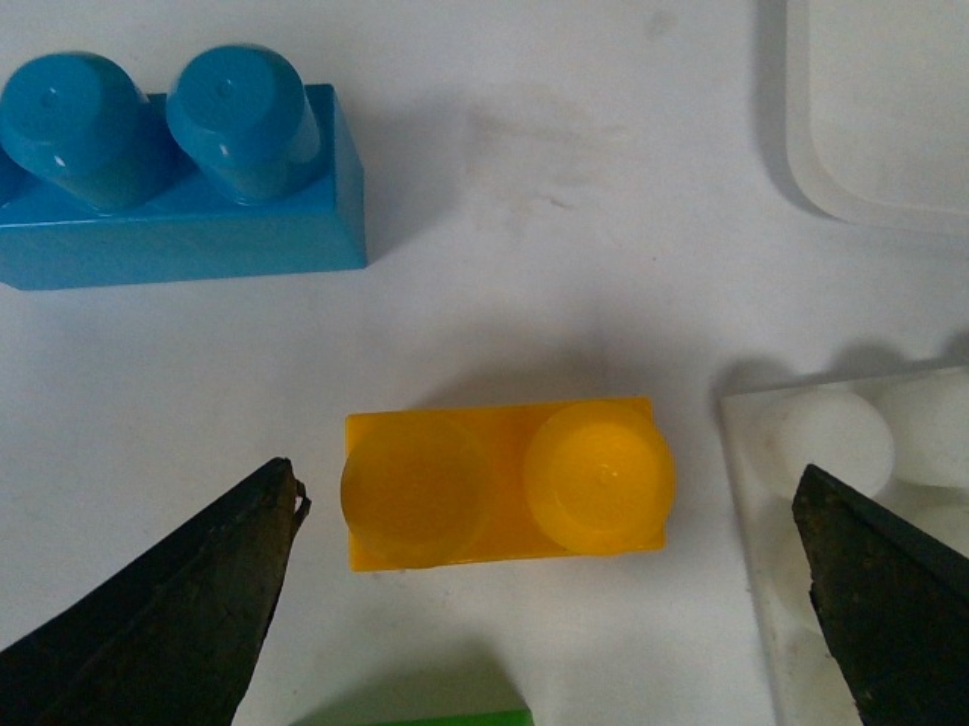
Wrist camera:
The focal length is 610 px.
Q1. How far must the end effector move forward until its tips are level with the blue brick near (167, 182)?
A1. ~5.0 cm

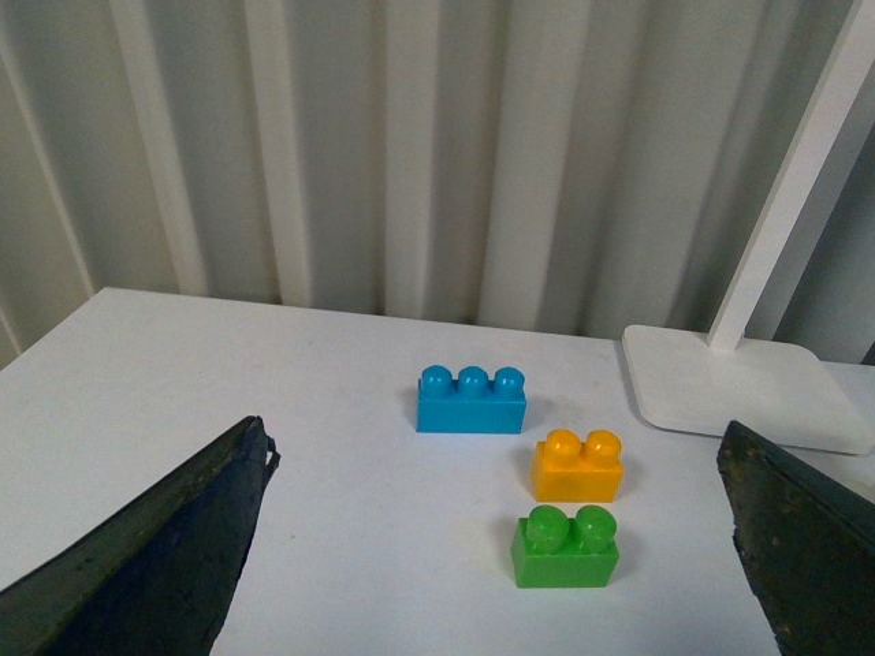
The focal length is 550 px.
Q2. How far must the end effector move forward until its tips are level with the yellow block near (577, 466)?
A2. ~23.8 cm

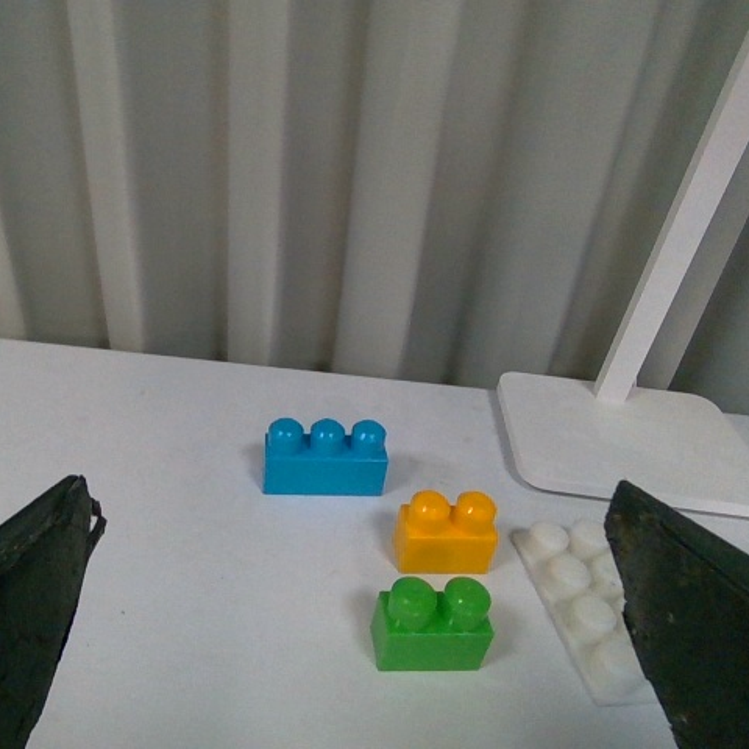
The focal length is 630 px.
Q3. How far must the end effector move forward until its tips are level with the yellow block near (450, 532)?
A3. ~23.8 cm

